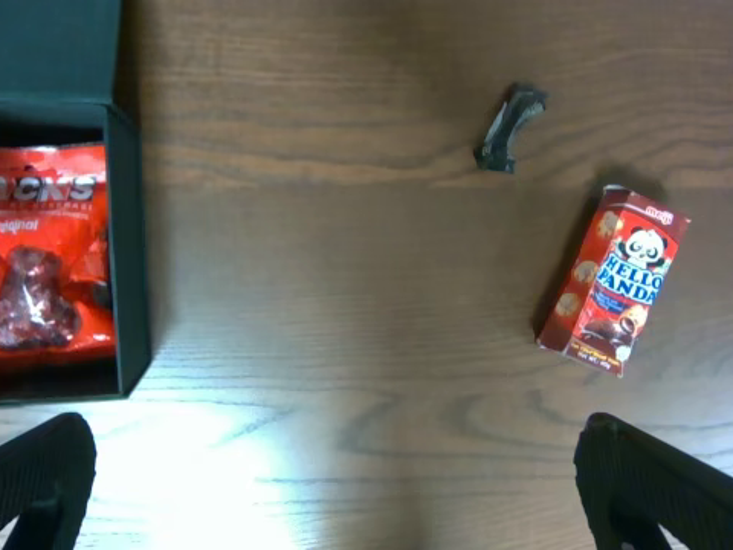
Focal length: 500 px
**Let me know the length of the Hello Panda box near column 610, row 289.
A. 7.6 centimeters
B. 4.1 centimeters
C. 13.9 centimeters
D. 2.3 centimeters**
C

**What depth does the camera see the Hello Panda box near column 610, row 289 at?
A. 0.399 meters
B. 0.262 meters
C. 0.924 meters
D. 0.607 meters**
A

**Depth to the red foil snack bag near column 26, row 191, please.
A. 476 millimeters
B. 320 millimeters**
B

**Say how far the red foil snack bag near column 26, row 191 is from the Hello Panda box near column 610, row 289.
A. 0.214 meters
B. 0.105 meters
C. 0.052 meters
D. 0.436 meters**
D

